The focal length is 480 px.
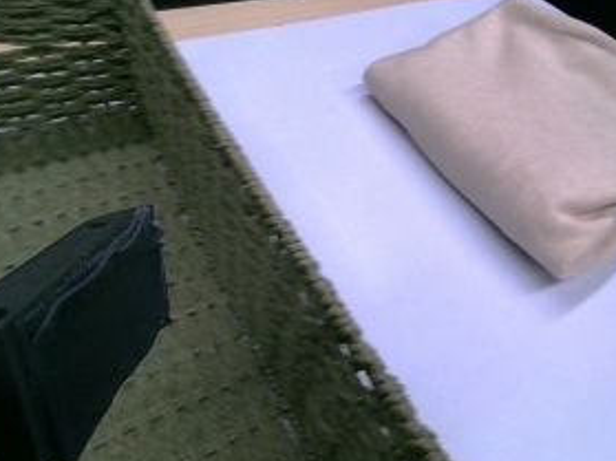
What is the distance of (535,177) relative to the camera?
0.993 ft

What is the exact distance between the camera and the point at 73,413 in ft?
0.223

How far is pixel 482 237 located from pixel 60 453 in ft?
1.034

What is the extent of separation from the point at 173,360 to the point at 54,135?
7.74 inches

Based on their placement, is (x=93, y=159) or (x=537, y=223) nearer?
(x=537, y=223)

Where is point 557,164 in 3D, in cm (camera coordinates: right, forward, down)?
(16.9, 30.7, -4.5)

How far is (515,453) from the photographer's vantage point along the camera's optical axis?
244 mm

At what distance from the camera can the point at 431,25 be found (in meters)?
0.539

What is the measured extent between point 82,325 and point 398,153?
34.4cm

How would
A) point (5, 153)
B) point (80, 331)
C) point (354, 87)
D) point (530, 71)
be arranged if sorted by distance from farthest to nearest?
1. point (354, 87)
2. point (530, 71)
3. point (5, 153)
4. point (80, 331)

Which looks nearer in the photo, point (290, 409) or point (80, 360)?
point (80, 360)

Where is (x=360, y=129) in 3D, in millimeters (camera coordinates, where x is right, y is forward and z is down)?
(46, 405, -87)

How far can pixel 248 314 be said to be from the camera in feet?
0.830

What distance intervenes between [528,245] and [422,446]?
215 mm

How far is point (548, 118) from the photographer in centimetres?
34.6

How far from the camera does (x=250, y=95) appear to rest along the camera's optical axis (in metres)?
0.418

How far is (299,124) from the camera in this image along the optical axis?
0.400m

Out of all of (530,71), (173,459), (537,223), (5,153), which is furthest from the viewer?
(530,71)

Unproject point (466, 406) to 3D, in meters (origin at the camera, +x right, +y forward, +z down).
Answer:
(0.088, 0.258, 0.098)

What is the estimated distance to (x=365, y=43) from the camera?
49.6 cm

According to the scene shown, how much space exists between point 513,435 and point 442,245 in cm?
13.0

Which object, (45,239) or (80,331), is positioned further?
(45,239)

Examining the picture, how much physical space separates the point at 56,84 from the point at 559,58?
397mm
